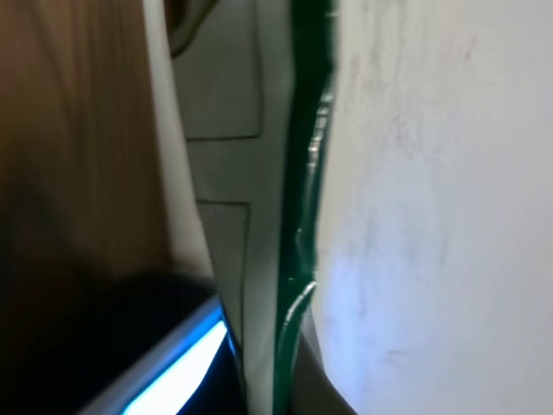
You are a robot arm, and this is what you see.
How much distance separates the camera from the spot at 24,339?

Maybe 172 millimeters.

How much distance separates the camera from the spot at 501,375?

Maybe 217 millimeters.

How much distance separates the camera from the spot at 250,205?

Maybe 74 millimeters.

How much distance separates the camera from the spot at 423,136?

Maybe 198 millimeters.

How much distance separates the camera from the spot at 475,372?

Maybe 222 millimeters.

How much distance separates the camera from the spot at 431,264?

Maybe 214 millimeters.

